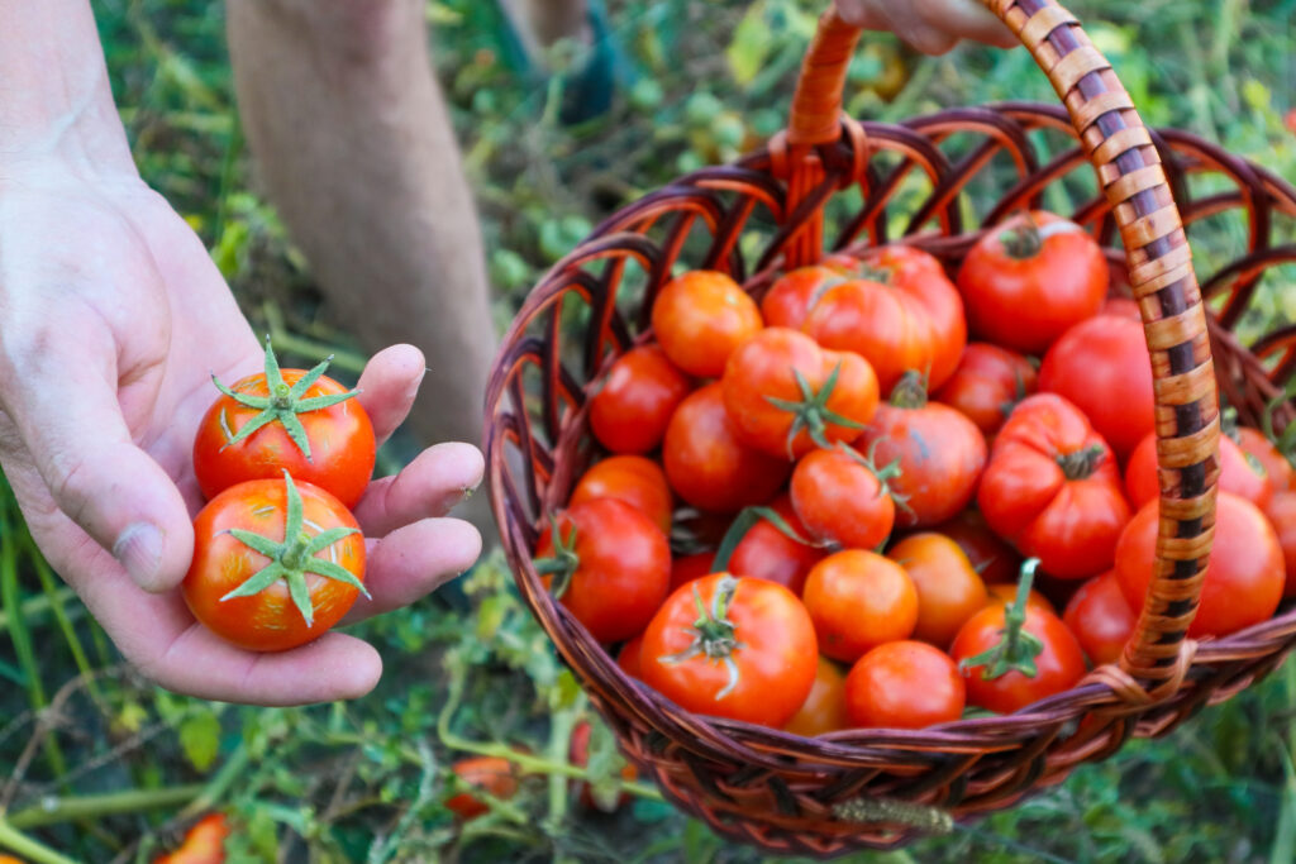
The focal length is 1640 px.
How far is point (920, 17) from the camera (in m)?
0.536
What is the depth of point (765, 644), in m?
0.521
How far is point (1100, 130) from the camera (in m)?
0.467
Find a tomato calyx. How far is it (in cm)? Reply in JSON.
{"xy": [294, 557], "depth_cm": 45.4}
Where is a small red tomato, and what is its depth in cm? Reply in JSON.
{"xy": [285, 433], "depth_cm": 48.6}
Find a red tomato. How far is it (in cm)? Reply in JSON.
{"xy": [276, 555], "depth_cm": 45.3}
